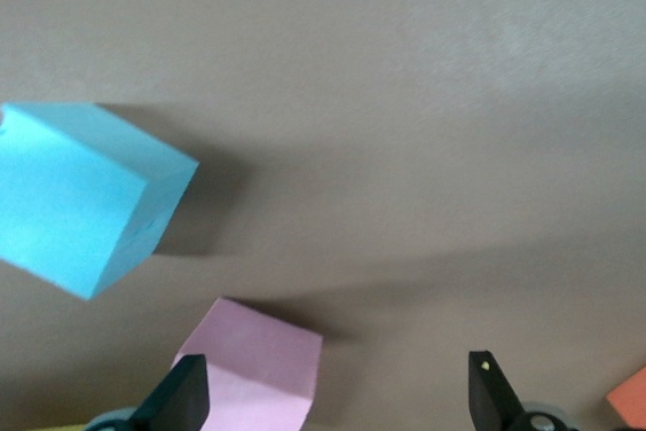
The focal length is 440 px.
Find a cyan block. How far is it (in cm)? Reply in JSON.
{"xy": [93, 188], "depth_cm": 17.3}
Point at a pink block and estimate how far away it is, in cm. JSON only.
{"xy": [260, 358], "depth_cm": 21.4}
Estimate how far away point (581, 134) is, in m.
0.234
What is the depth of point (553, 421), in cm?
10.3
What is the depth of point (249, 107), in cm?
22.5
